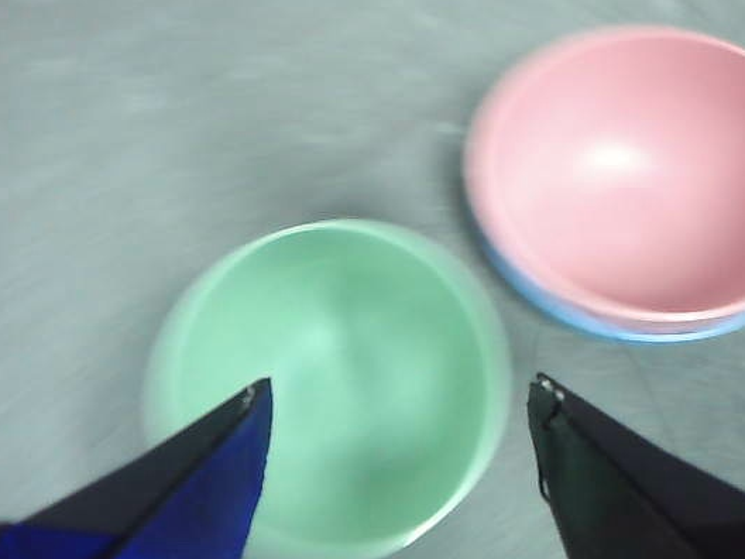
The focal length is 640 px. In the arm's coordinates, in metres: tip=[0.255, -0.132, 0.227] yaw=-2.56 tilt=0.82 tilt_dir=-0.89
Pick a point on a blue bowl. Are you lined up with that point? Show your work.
Blue bowl: pixel (562, 312)
Where the gripper would land, going straight down: (447, 505)
Error right in the image ≈ 0.058 m
Error up in the image ≈ 0.092 m
Image right, in the arm's axes = (cos(yaw), sin(yaw)) = (cos(-2.56), sin(-2.56)) = (-0.836, -0.549)
Image up, in the arm's axes = (-sin(yaw), cos(yaw)) = (0.549, -0.836)
Move = error right · image right + error up · image up = 0.058 · (-0.836, -0.549) + 0.092 · (0.549, -0.836) = (0.002, -0.109) m
New position = tip + move = (0.255, -0.132) + (0.002, -0.109) = (0.257, -0.241) m
Distance to move = √(0.002² + (-0.109)²) = 0.109 m
Lined up (within 0.02 m)? 0.109 ≥ 0.02, so no
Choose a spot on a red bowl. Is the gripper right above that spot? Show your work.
Red bowl: pixel (652, 175)
Where the gripper would land, going straight down: (447, 505)
Error right in the image ≈ 0.120 m
Error up in the image ≈ 0.179 m
Image right, in the arm's axes = (cos(yaw), sin(yaw)) = (cos(-2.56), sin(-2.56)) = (-0.836, -0.549)
Image up, in the arm's axes = (-sin(yaw), cos(yaw)) = (0.549, -0.836)
Move = error right · image right + error up · image up = 0.120 · (-0.836, -0.549) + 0.179 · (0.549, -0.836) = (-0.002, -0.216) m
New position = tip + move = (0.255, -0.132) + (-0.002, -0.216) = (0.253, -0.348) m
Distance to move = √((-0.002)² + (-0.216)²) = 0.216 m
Lined up (within 0.02 m)? 0.216 ≥ 0.02, so no
